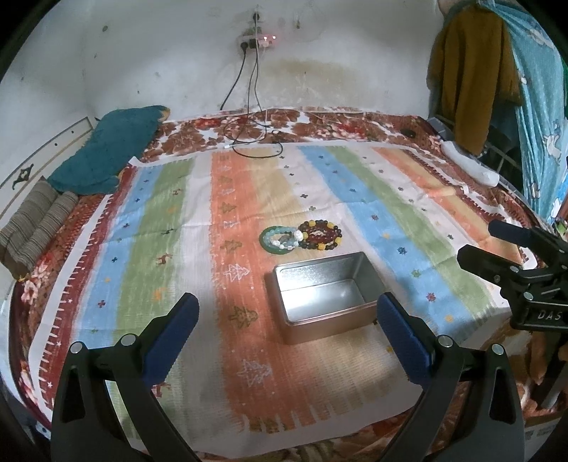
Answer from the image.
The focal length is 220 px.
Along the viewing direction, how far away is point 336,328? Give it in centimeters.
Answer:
It's about 26.9 centimeters away.
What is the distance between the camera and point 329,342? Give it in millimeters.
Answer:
I'd estimate 273 millimeters.
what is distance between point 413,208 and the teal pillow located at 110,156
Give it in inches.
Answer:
Roughly 40.6 inches in a straight line.
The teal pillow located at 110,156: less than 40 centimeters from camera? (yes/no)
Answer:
no
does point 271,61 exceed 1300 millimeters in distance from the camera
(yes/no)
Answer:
no
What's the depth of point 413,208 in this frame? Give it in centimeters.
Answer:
About 53.2 centimeters from the camera.
